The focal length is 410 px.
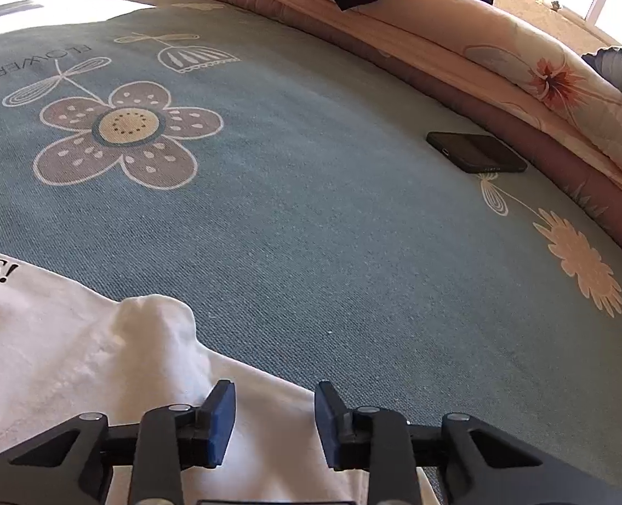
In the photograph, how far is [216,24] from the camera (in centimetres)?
59.4

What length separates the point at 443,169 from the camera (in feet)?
1.347

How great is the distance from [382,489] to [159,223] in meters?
0.211

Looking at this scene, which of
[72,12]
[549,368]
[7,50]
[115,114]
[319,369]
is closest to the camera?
[319,369]

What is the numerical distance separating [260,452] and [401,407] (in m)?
0.079

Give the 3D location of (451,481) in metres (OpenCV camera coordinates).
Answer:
(0.031, 0.047, 0.072)

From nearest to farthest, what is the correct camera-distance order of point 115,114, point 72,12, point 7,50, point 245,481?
point 245,481, point 115,114, point 7,50, point 72,12

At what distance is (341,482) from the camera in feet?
0.446

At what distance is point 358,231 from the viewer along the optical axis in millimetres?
281

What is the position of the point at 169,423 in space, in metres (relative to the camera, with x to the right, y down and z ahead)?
(-0.032, 0.038, 0.082)

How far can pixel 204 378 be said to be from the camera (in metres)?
0.162

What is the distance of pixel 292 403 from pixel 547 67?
59.0cm

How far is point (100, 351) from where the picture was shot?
0.509ft

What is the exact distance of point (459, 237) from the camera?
322mm

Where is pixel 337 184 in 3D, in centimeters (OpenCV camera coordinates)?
(2.1, -5.3, 31.7)

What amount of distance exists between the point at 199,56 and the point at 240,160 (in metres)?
0.235

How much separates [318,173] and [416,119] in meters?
0.253

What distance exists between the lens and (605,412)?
0.237 m

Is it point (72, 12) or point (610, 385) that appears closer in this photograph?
point (610, 385)

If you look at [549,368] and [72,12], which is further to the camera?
[72,12]

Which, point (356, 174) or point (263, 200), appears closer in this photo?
point (263, 200)

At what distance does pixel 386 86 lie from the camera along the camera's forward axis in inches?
22.61

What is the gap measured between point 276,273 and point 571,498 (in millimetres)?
194
